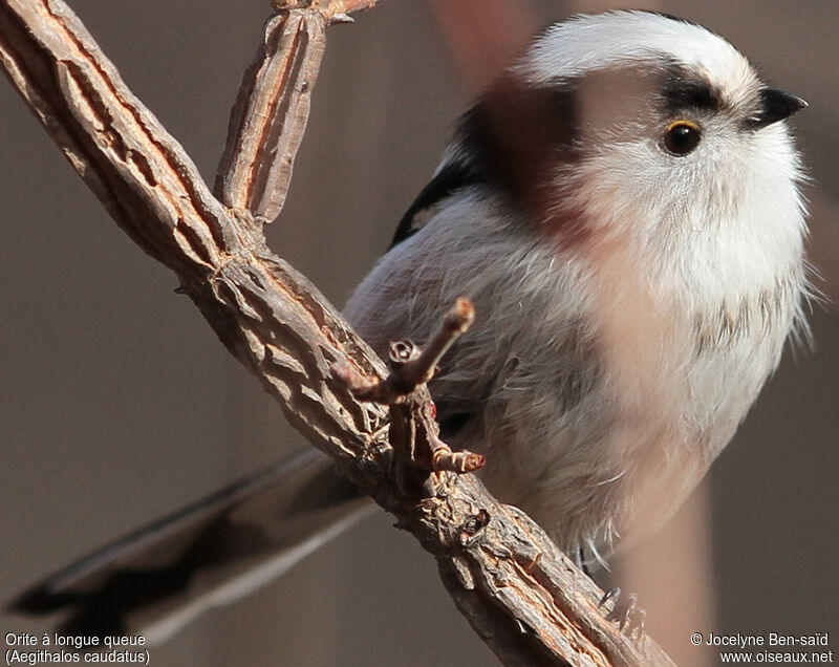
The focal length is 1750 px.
Query: Is the vertical branch at pixel (271,114) more than 2 centimetres wide, edge to edge? (Y/N)
Result: N
Query: I'm curious how wide the small bird is. Use cm. No need to be exact. Say it as you would aloud.
Result: five centimetres
Query: How much is the distance from the small bird at pixel (569,314) to the vertical branch at pixel (271,114) in cm? No need to be exact. Say it as you would aloud.
Result: five centimetres
